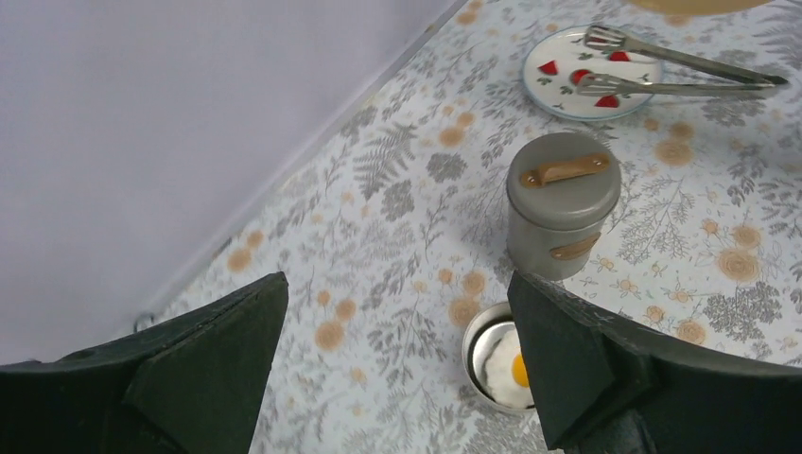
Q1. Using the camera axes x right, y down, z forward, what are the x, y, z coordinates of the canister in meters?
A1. (0.147, -0.013, 0.381)

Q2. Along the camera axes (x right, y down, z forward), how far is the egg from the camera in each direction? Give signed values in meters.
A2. (0.104, 0.147, 0.428)

